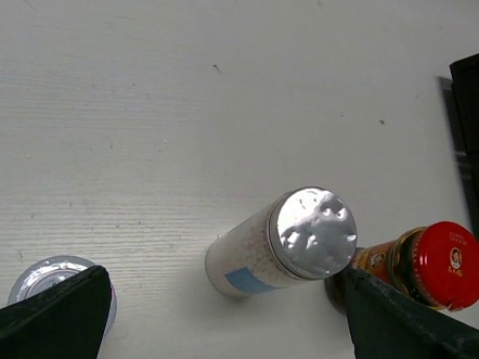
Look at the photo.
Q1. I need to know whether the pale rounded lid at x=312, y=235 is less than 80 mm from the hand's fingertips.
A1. No

